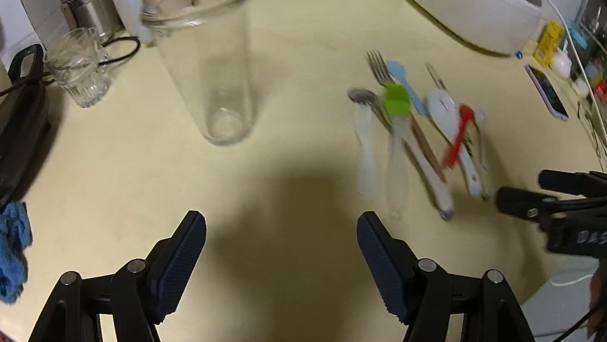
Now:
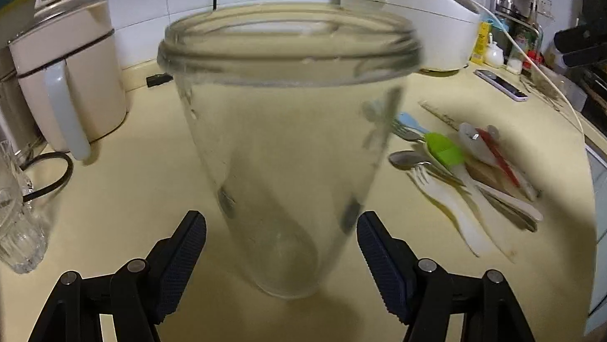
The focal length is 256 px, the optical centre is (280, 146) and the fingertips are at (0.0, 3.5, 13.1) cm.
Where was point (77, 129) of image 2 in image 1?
[145, 24]
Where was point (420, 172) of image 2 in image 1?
[365, 108]
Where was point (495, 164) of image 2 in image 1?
[451, 140]
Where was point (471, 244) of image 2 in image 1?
[359, 182]
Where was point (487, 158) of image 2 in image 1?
[447, 130]
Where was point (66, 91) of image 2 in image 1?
[140, 0]
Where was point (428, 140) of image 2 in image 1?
[389, 88]
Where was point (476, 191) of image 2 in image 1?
[403, 146]
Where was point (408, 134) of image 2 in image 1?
[384, 79]
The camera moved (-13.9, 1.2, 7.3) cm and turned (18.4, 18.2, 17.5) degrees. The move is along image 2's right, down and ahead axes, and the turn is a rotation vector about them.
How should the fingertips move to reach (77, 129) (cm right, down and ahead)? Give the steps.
Match in image 1: (145, 24)
Lens distortion: large, but it mostly cancels out here
Corrected for the turn = (145, 24) rotated by (-18.4, -18.2, -17.5) degrees = (7, 161)
Disparity in x = 7 - 77 = -70 px
Pixels from centre = 7 - 280 = -273 px
Depth = (focal length × move right - pixels from centre × move ahead) / disparity = (256 × (-13.9) - (-273) × 7.3) / (-70) = (-3558.4 - (-1992.9)) / (-70) = -1565.5 / (-70) = 22.4 cm
Right of the camera ≈ -23.0 cm
Down from the camera ≈ -2.0 cm
Offset = (right, down, depth) - fingertips = (-23.0, -2.0, 22.4) - (0.0, 3.5, 13.1) = (-23.0, -5.5, 9.3) cm
Between the fingers? no
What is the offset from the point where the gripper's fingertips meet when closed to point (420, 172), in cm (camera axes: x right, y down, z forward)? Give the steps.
Match in image 1: (365, 108)
Lens distortion: too large to triangulate
Depth ≈ 22.8 cm
Right of the camera ≈ 14.1 cm
Down from the camera ≈ 2.5 cm
Offset = (right, down, depth) - fingertips = (14.1, 2.5, 22.8) - (0.0, 3.5, 13.1) = (14.1, -1.0, 9.7) cm
Between the fingers? no
